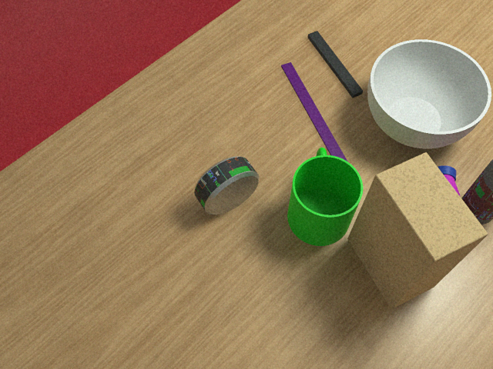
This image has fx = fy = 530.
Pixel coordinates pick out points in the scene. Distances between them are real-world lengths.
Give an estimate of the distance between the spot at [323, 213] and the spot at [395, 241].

162 mm

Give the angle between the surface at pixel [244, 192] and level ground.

90 deg

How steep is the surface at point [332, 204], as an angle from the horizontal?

0 deg

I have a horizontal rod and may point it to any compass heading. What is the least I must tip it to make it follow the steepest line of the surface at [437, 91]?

47 deg

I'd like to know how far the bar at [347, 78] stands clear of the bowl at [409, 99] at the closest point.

30 mm

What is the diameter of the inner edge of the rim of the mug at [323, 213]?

81 mm

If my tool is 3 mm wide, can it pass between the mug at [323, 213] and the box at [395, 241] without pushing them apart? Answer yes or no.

yes

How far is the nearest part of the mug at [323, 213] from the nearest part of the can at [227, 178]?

46 mm

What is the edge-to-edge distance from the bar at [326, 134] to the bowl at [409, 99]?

63 mm

